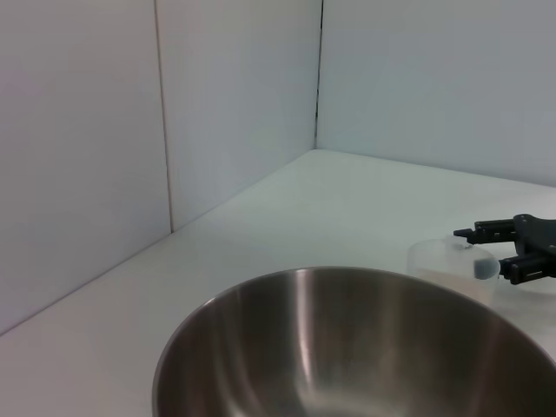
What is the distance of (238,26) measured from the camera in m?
0.641

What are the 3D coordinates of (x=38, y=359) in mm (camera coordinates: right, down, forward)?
(-186, 118, 425)

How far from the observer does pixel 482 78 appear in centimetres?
77.7

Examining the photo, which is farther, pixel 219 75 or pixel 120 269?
pixel 219 75

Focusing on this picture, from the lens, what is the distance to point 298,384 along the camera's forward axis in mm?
388

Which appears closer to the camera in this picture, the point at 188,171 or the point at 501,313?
the point at 501,313

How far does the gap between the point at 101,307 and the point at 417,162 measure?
1.883 ft

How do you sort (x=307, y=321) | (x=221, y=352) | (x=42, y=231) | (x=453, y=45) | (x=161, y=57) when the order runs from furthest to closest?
(x=453, y=45)
(x=161, y=57)
(x=42, y=231)
(x=307, y=321)
(x=221, y=352)

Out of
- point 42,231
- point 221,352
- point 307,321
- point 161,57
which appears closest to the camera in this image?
point 221,352

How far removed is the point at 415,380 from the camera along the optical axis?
381mm

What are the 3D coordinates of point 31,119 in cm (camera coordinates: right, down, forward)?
(-19.1, -7.3, 42.4)

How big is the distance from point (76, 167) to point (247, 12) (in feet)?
1.002

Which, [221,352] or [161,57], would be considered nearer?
[221,352]

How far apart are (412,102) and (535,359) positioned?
58.4 centimetres

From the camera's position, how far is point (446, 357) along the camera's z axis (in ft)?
1.216

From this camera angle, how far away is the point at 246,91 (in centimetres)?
69.3

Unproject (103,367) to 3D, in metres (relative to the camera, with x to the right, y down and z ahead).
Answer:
(-0.132, 0.123, 0.418)

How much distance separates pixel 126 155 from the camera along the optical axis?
0.525m

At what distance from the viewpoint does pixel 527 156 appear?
31.10 inches

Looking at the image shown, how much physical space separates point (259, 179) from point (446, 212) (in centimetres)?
26.8

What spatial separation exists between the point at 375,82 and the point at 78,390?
64.9 cm

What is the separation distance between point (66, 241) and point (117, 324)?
92 millimetres

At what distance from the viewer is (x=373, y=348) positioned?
395 mm
